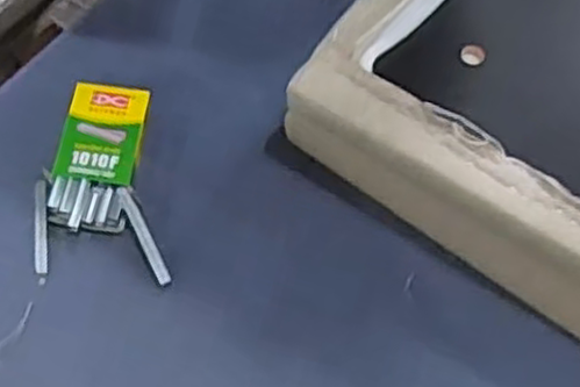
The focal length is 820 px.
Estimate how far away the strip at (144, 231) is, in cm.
77.4
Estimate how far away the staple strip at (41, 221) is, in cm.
77.8
